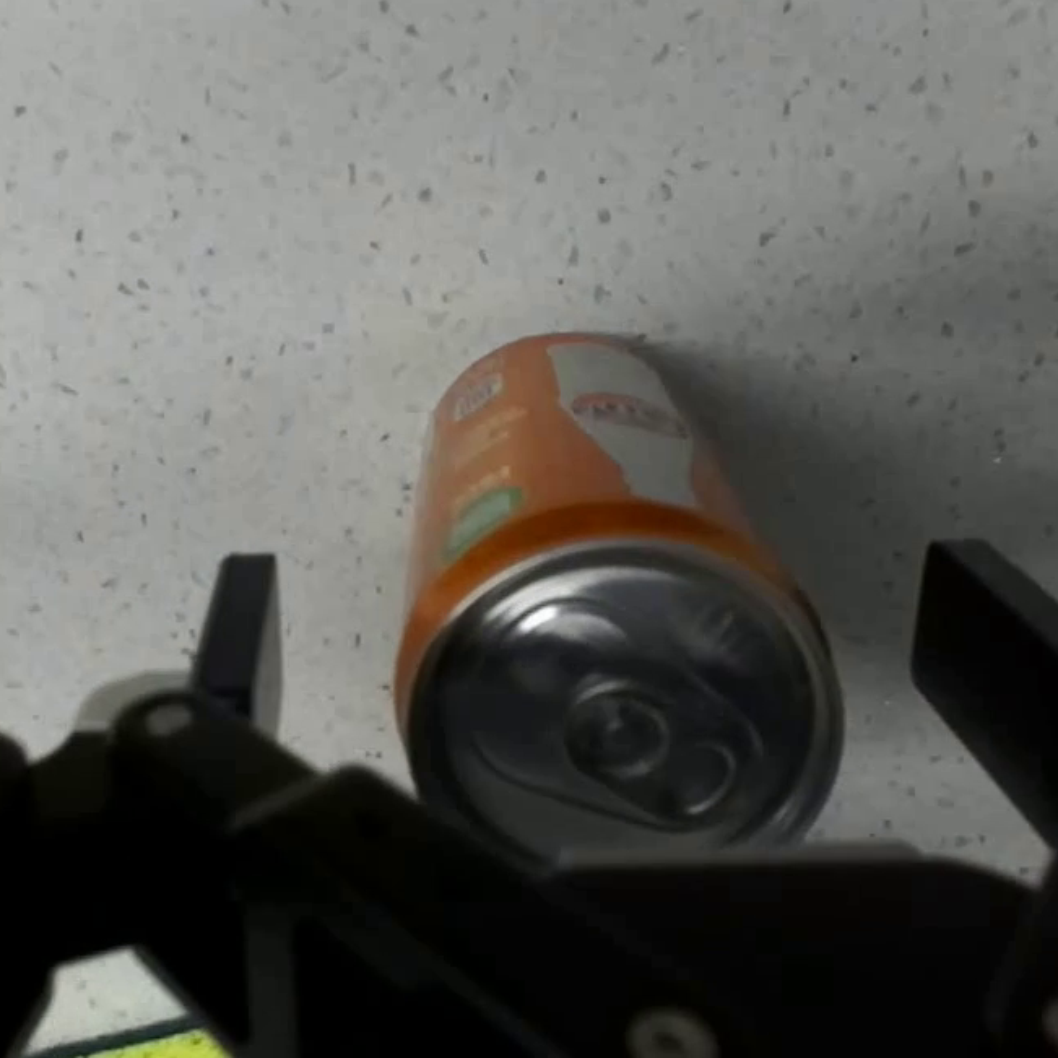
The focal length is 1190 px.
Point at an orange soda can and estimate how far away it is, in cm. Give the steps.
Position in the image: (610, 595)
Edges: (407, 611), (792, 578)
Size in the image = √((792 - 407)² + (611 - 578)²) = 386 px
Real size ≈ 4.6 cm
Distance = focal length · real size / size in the image = 1190 · 4.6 / 386 = 14.2 cm
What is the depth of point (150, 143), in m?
0.232
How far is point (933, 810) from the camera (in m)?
0.269
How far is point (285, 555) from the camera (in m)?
0.258
